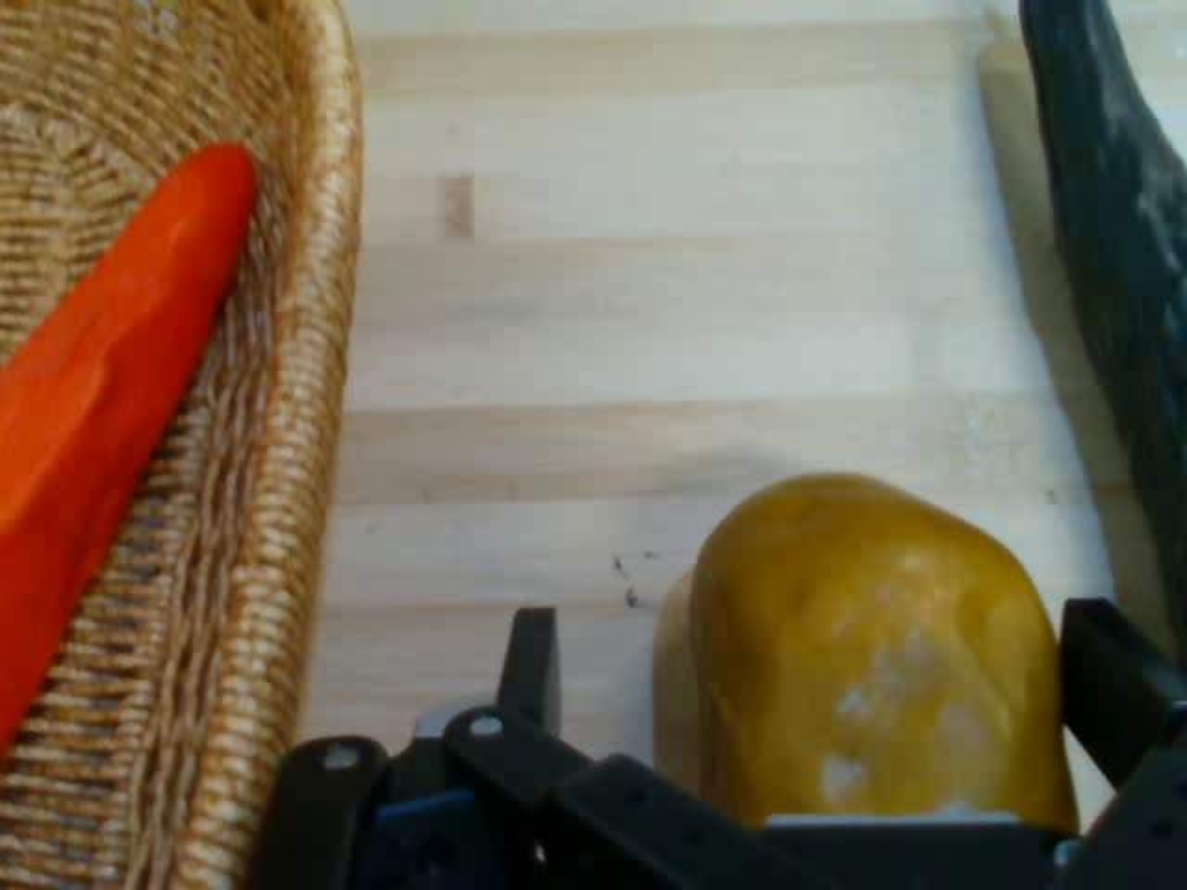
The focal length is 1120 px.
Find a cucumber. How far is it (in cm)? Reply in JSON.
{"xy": [1115, 167], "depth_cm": 25.2}
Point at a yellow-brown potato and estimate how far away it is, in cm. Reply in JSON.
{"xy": [876, 653], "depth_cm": 17.7}
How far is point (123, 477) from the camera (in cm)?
22.9
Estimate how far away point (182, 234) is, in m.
0.242
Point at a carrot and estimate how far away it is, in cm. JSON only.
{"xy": [93, 388], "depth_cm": 22.2}
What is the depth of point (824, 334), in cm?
26.9
